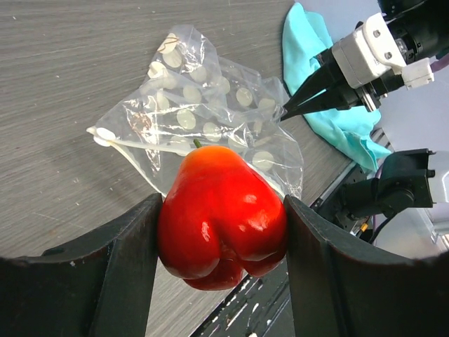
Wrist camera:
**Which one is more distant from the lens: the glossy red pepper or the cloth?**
cloth

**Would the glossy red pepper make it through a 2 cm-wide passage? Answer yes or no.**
No.

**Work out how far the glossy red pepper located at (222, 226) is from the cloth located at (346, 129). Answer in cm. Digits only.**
50.1

